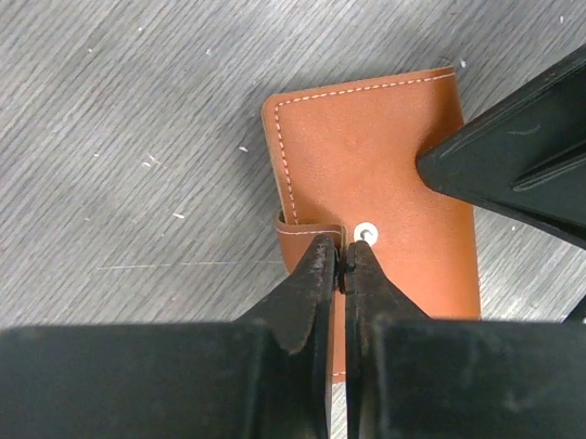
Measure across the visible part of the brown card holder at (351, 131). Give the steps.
Actual size ≈ 5.7 cm
Opposite edges: (280, 216), (442, 195)
Apparent size = √((442 - 280)² + (216 - 195)²) = 163 px
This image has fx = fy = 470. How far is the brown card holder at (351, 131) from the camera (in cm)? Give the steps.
Distance = focal length · actual size / apparent size = 470 · 5.7 / 163 = 16.4 cm
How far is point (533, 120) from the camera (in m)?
0.129
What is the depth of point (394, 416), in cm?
3.0
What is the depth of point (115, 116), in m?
0.163
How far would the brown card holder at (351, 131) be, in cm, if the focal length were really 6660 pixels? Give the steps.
Distance = focal length · actual size / apparent size = 6660 · 5.7 / 163 = 232.9 cm
